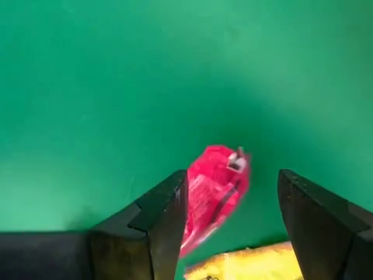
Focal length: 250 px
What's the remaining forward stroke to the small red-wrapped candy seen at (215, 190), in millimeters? 13 millimeters in the pointing direction.
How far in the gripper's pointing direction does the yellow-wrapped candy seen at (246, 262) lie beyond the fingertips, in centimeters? Roughly 0.9 centimeters ahead of the tips.
